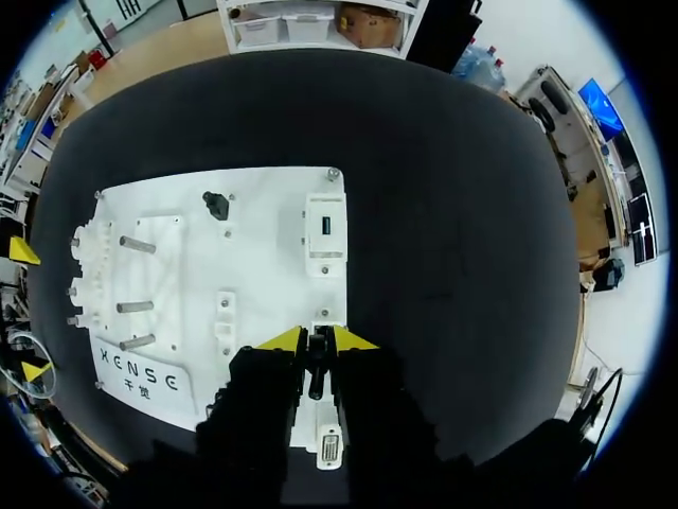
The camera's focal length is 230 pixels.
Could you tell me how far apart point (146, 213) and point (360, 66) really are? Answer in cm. 30.3 centimeters
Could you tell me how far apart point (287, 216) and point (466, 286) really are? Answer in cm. 17.6 centimeters
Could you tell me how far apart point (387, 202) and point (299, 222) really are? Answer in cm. 7.9 centimeters
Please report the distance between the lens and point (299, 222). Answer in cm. 17.0 centimeters
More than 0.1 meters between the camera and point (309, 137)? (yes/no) yes
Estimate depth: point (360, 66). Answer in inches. 8.6 inches
